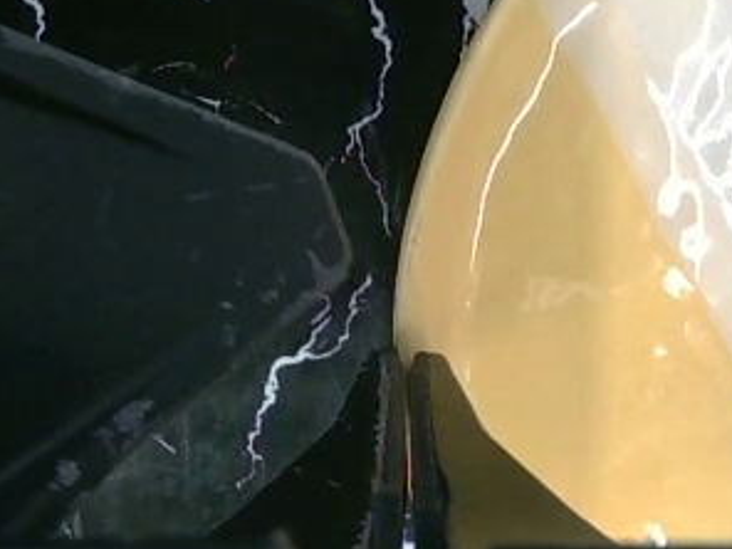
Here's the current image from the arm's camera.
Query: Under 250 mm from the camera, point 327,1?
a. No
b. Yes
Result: b. Yes
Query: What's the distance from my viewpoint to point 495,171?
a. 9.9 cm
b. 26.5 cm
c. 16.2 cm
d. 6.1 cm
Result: c. 16.2 cm
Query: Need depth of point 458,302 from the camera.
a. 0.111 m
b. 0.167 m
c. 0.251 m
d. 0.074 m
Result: b. 0.167 m
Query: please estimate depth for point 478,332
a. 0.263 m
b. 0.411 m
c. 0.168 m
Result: c. 0.168 m
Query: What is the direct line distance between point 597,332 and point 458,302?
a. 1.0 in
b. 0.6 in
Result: a. 1.0 in
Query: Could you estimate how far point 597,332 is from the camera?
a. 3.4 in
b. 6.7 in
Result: b. 6.7 in
